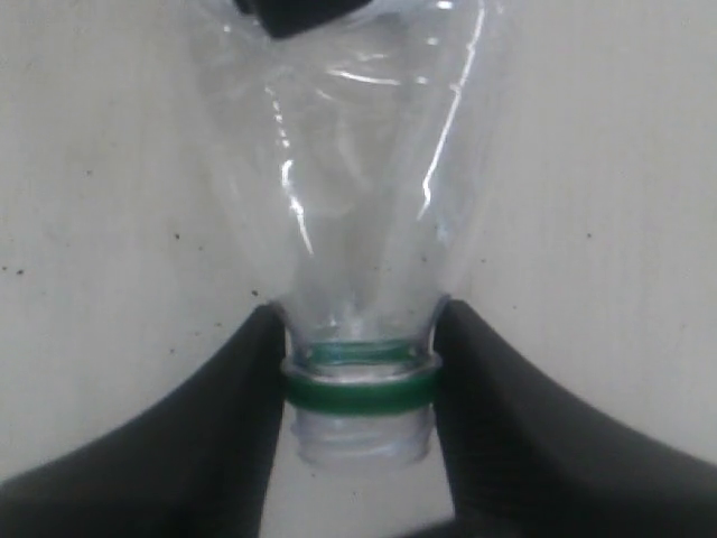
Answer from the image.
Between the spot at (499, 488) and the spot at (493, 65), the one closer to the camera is the spot at (499, 488).
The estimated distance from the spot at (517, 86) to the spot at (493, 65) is 0.3 inches.
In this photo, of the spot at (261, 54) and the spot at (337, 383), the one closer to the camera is the spot at (337, 383).
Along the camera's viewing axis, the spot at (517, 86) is 5.8 inches out.
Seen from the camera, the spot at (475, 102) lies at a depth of 5.7 inches.
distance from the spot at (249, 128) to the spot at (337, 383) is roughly 2.9 inches
